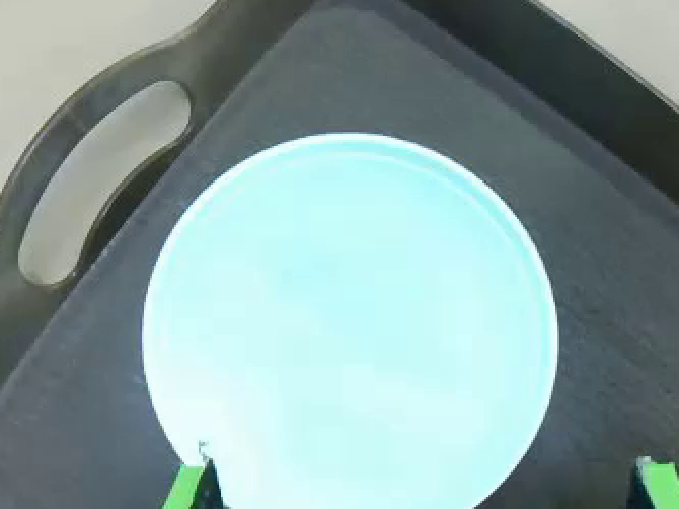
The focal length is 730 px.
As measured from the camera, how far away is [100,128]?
10.43 inches

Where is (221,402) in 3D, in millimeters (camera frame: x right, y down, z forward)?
(-31, 39, 191)

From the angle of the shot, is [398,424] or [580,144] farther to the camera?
[580,144]

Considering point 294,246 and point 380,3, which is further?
point 380,3

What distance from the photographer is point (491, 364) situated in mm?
196

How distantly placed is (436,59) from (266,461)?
0.538 ft

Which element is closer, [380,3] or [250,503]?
[250,503]

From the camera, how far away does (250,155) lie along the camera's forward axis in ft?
0.86

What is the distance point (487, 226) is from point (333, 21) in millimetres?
117

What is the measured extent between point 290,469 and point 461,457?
0.05 metres

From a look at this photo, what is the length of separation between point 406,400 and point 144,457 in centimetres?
10.1

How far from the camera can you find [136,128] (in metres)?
0.27

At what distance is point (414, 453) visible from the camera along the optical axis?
0.19 meters

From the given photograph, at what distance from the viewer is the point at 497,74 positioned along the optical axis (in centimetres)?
27.3

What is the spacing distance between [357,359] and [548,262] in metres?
0.10

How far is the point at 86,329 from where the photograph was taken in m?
0.25

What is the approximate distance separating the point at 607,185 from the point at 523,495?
119 millimetres

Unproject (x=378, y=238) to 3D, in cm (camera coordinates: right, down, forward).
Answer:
(1.1, -0.4, 20.2)

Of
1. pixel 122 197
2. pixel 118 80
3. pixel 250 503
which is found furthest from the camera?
pixel 122 197

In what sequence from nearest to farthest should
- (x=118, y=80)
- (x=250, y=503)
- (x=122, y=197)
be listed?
(x=250, y=503)
(x=118, y=80)
(x=122, y=197)

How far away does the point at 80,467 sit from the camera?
237 millimetres

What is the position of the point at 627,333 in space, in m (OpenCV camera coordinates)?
(0.105, 0.028, 0.254)

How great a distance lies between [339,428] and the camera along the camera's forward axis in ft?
0.63
